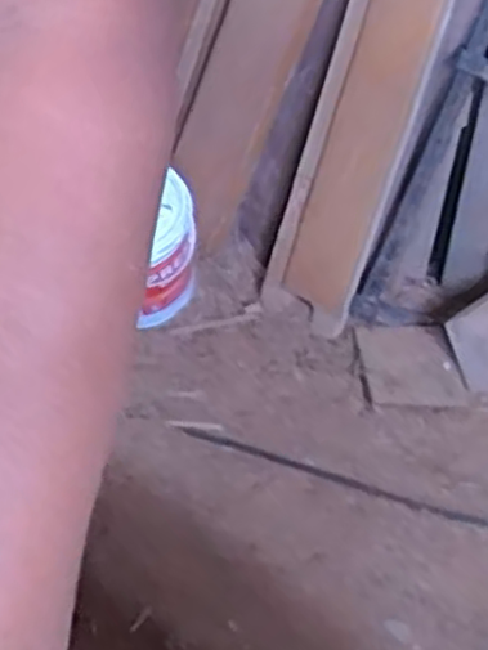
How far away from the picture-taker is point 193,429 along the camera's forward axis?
1196 mm

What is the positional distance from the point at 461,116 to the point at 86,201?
3.504 ft

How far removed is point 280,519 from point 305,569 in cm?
6.7

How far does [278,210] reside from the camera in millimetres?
1327

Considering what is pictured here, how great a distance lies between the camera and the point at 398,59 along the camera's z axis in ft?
3.786

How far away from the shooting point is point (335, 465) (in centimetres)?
116.2

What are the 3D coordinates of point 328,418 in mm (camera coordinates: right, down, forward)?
(115, 123, 1199)

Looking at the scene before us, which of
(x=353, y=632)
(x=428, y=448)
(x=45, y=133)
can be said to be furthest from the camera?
(x=428, y=448)

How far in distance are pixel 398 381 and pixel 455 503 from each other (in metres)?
0.173

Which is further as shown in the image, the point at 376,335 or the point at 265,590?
the point at 376,335

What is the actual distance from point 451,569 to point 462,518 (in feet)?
0.215

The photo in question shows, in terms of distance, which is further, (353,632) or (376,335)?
(376,335)

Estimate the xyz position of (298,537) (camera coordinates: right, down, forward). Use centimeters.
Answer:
(6.7, 26.0, 112.3)

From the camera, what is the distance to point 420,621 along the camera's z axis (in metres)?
1.071

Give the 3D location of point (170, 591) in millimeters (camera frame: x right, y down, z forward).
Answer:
(-89, 314, 1087)

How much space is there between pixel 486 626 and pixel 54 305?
926 mm

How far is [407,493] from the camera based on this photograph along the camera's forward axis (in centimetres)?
114.2

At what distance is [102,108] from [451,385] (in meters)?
1.016

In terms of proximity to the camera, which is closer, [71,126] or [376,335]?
[71,126]

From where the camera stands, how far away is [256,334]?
126.7 centimetres

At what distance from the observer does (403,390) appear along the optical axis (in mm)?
1203

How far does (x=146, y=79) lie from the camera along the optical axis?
28.5 centimetres

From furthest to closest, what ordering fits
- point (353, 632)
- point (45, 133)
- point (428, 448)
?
point (428, 448) > point (353, 632) > point (45, 133)
